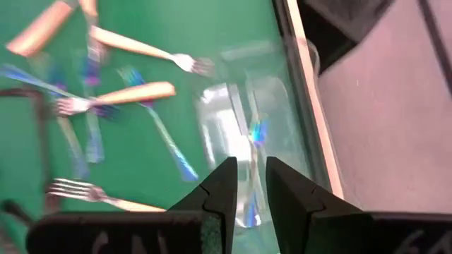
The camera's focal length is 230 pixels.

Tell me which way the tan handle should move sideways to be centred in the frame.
right
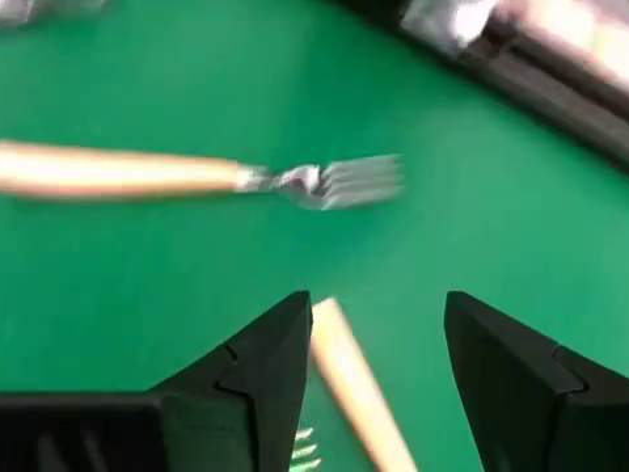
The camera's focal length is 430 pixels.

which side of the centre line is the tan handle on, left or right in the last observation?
left
